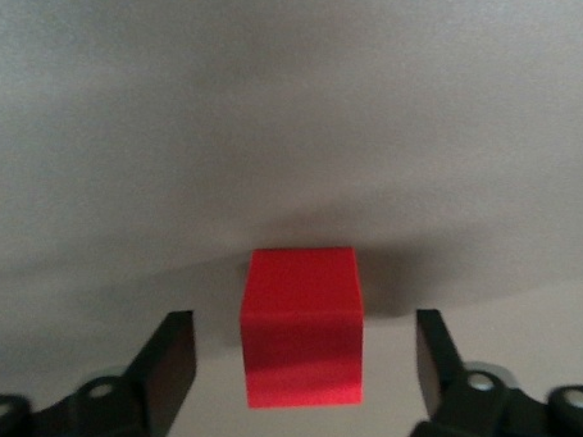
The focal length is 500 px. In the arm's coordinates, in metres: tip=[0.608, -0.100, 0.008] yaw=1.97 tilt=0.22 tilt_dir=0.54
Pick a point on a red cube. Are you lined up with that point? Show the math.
Red cube: at (303, 326)
Where the gripper would land: (304, 328)
Offset right in the image ≈ 0.000 m
Offset up in the image ≈ 0.016 m
Image right, in the arm's axes = (cos(yaw), sin(yaw)) = (cos(1.97), sin(1.97)) = (-0.389, 0.921)
Image up, in the arm's axes = (-sin(yaw), cos(yaw)) = (-0.921, -0.389)
Move = offset right × image right + offset up × image up = 0.000 × (-0.389, 0.921) + 0.016 × (-0.921, -0.389) = (-0.015, -0.006) m
Goal = tip + move = (0.608, -0.100) + (-0.015, -0.006) = (0.593, -0.106) m
Distance to move = √((-0.015)² + (-0.006)²) = 0.016 m
Lined up (within 0.02 m)? 0.016 < 0.02, so yes
